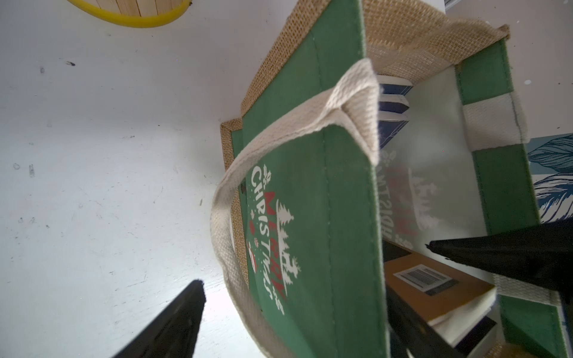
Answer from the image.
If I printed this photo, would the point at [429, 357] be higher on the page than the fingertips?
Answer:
No.
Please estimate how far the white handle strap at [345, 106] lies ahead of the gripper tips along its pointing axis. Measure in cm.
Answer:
1.9 cm ahead.
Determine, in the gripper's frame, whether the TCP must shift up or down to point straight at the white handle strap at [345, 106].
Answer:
Shift up.
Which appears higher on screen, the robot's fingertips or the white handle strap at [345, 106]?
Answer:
The white handle strap at [345, 106] is higher in the image.
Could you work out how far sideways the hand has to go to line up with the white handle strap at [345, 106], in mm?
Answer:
I'd say 23 mm to the right.
